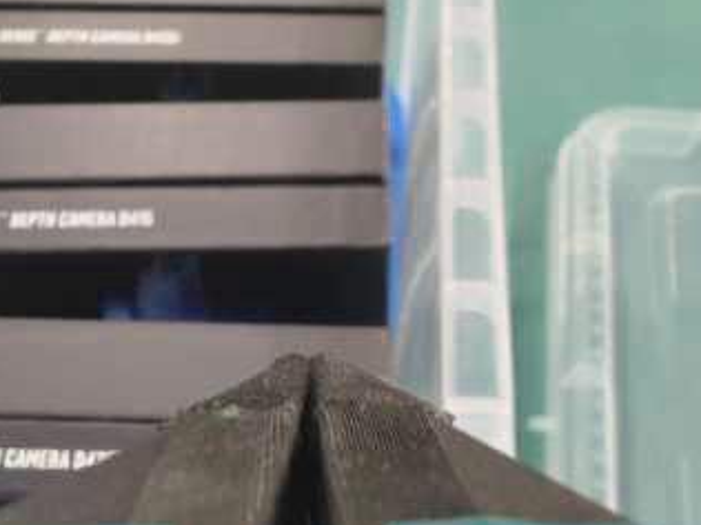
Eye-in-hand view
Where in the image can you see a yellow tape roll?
not in the image

